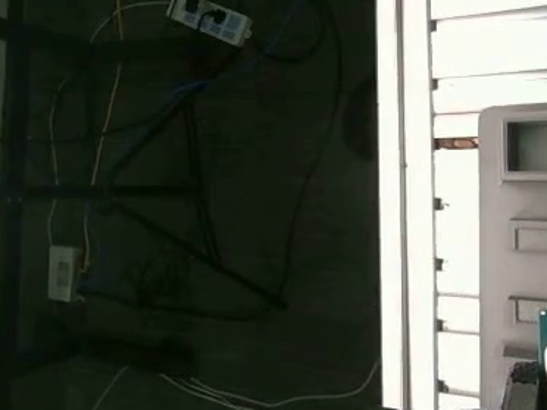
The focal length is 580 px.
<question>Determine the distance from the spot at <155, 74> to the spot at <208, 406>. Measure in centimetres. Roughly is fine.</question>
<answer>74 cm.</answer>
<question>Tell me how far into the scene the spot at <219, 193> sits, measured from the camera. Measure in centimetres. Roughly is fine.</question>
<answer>123 cm.</answer>
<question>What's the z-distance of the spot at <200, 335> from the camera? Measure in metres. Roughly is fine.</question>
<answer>1.27 m.</answer>
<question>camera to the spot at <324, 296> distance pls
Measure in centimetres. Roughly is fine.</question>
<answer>115 cm.</answer>
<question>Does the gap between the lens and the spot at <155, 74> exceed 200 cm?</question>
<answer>No.</answer>
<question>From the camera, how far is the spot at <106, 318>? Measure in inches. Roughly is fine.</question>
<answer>54 in.</answer>
